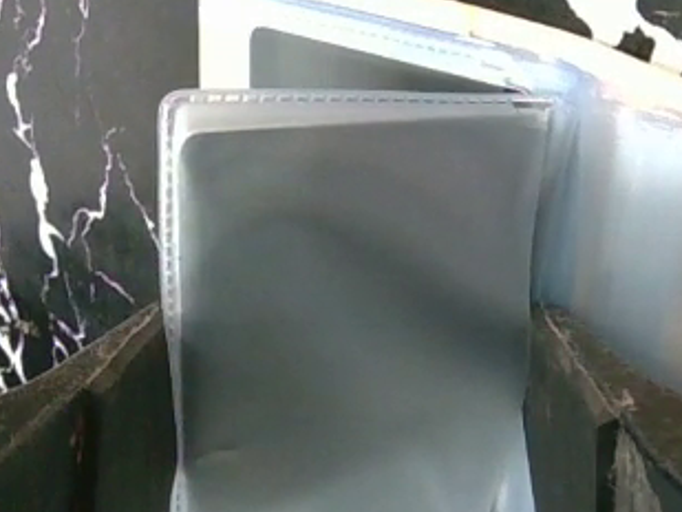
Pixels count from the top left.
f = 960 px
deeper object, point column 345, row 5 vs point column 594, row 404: Point column 345, row 5
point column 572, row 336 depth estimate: 0.121 m
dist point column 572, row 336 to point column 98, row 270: 0.164 m
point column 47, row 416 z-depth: 0.097 m
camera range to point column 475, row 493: 0.155 m
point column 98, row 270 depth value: 0.256 m
